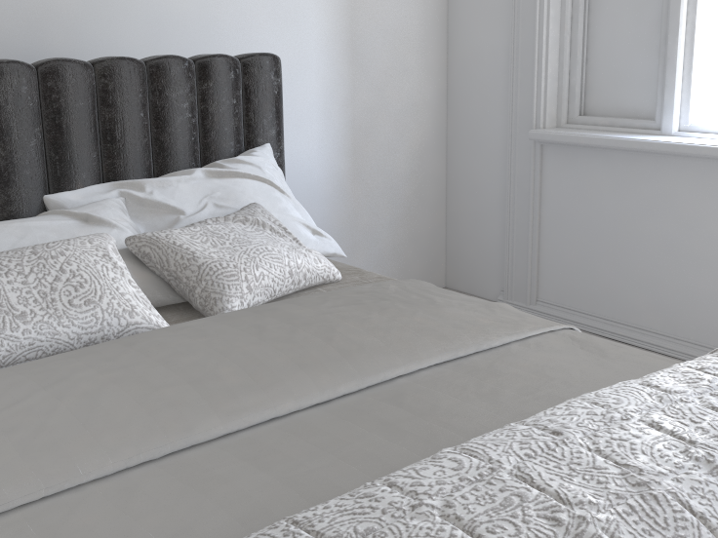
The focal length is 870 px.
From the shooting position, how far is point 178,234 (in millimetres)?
2208

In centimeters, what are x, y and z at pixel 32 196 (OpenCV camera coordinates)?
(-94, -21, 246)

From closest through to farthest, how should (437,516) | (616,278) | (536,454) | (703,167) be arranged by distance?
(437,516) → (536,454) → (703,167) → (616,278)

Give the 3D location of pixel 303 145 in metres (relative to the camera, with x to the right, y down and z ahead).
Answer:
(-0.23, -0.52, 3.63)

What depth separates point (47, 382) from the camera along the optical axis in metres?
1.56

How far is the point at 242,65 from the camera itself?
2826mm

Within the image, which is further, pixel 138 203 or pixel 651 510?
pixel 138 203

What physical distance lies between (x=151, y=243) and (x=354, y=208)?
179cm

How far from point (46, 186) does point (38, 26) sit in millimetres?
704

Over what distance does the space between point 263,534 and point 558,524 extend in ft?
1.19

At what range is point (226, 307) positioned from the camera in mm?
2078

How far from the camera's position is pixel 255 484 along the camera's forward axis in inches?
50.4

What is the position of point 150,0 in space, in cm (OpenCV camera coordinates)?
(-75, -97, 309)

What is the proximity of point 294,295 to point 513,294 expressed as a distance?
1.84 metres

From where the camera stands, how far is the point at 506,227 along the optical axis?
3.90 meters

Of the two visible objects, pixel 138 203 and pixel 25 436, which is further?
pixel 138 203

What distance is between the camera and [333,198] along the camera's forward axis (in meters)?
3.78

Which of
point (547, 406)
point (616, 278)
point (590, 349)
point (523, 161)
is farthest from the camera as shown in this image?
point (523, 161)

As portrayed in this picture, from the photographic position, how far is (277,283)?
224 cm

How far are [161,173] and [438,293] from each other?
1.03 m

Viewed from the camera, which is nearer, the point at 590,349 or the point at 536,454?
the point at 536,454

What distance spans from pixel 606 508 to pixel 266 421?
0.64 metres

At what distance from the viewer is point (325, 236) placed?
276 cm
